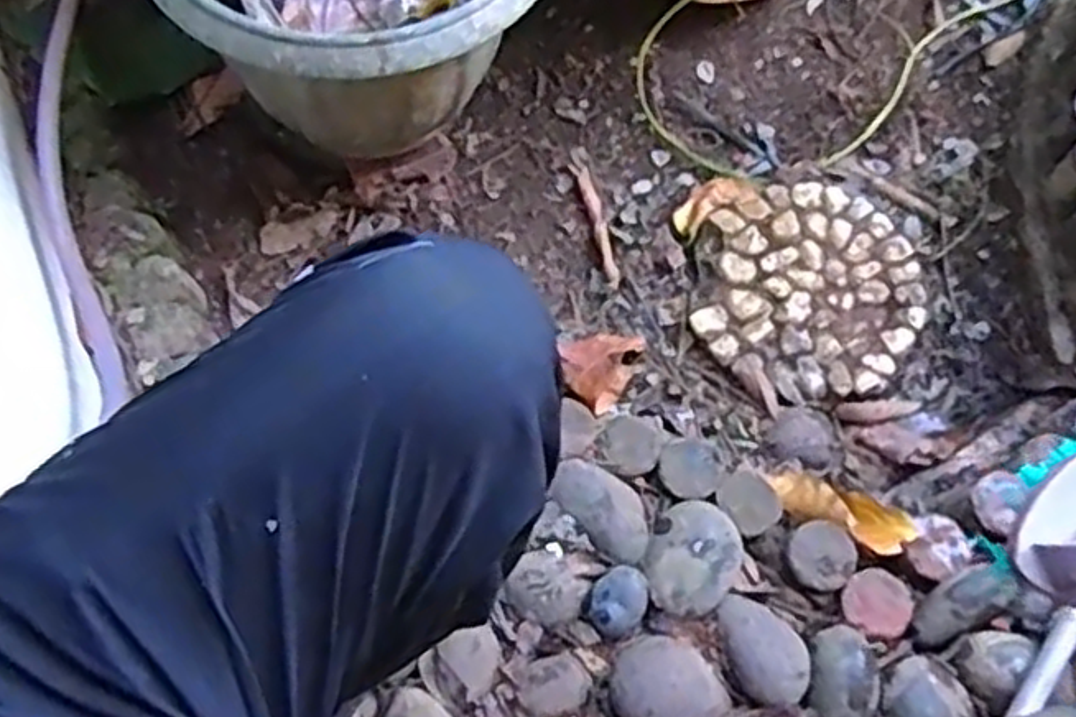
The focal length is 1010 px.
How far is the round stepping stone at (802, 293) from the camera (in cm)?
110.2
